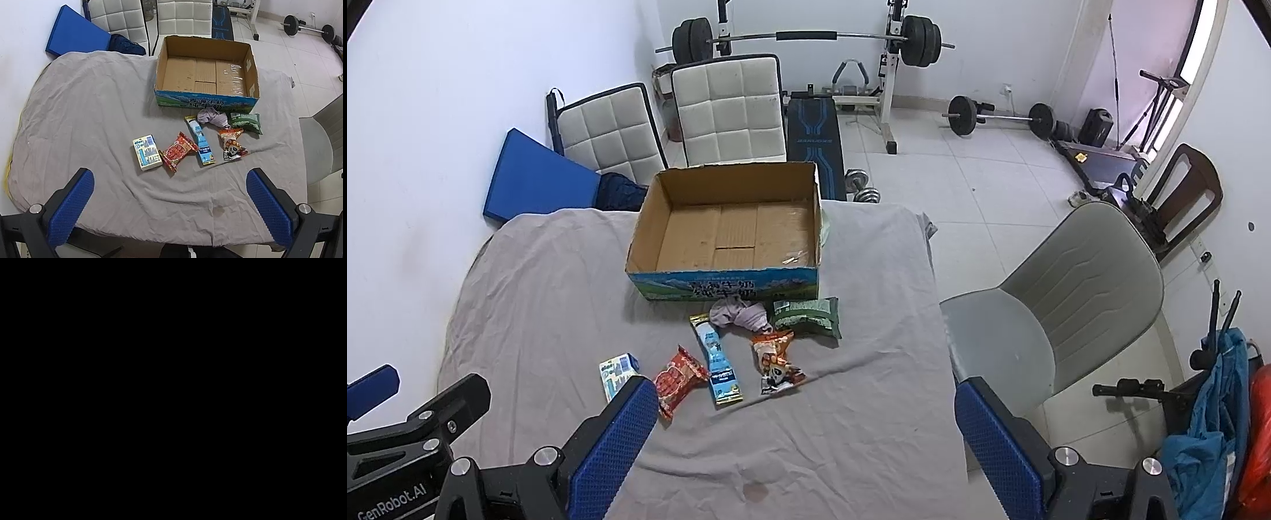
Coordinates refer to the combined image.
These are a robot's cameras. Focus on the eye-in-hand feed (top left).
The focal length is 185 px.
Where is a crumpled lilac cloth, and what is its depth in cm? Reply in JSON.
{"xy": [210, 118], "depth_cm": 58.6}
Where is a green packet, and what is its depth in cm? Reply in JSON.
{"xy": [246, 121], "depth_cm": 55.9}
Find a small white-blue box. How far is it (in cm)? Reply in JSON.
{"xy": [147, 151], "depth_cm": 53.0}
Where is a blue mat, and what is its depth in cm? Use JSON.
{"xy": [74, 31], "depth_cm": 86.9}
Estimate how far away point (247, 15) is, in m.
2.044
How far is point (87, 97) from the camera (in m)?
0.675
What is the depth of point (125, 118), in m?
0.630
